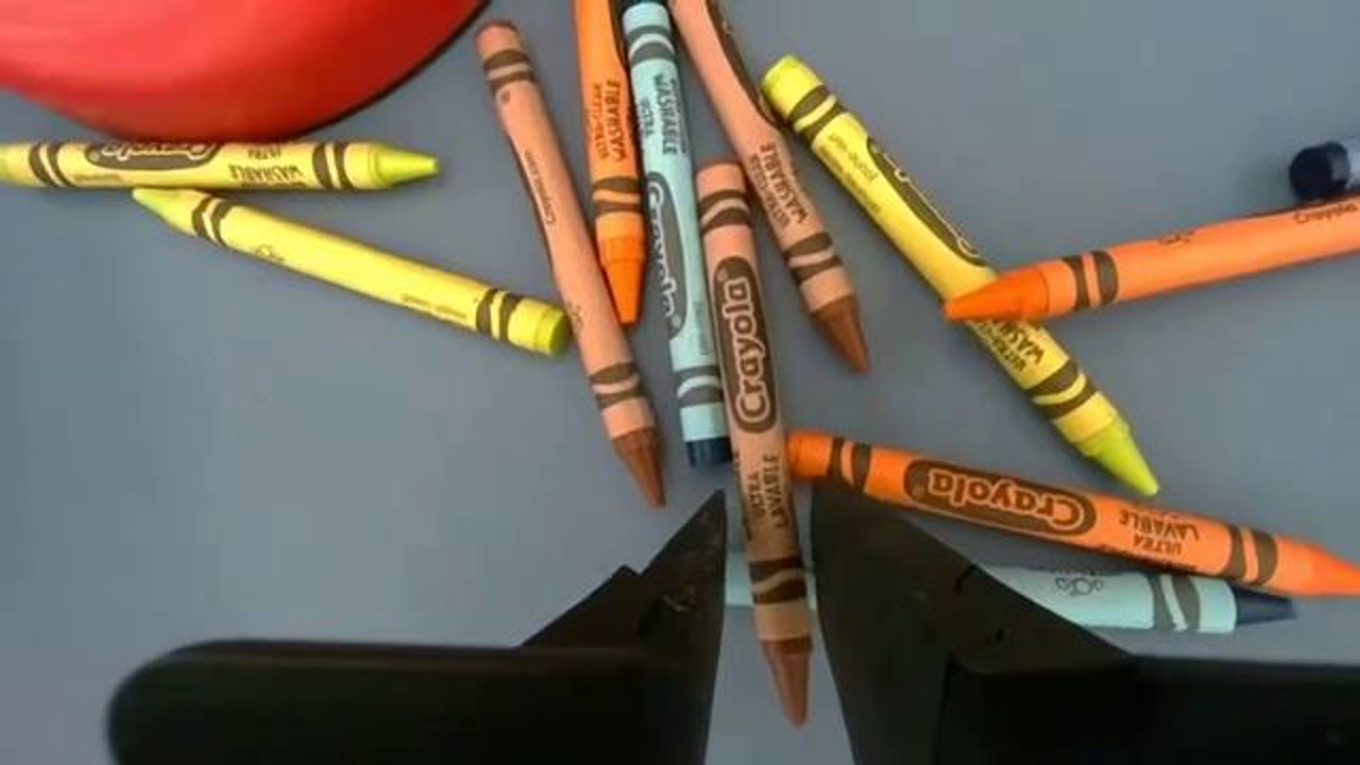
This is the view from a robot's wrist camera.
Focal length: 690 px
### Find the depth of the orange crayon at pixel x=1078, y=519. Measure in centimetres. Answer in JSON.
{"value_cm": 10.4}

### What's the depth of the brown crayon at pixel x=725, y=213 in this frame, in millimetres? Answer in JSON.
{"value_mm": 115}

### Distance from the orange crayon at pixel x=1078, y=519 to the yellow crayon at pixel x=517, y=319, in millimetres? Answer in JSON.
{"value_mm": 96}

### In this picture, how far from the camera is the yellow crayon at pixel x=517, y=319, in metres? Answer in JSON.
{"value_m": 0.119}

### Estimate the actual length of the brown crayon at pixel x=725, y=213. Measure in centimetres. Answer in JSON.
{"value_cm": 9.1}

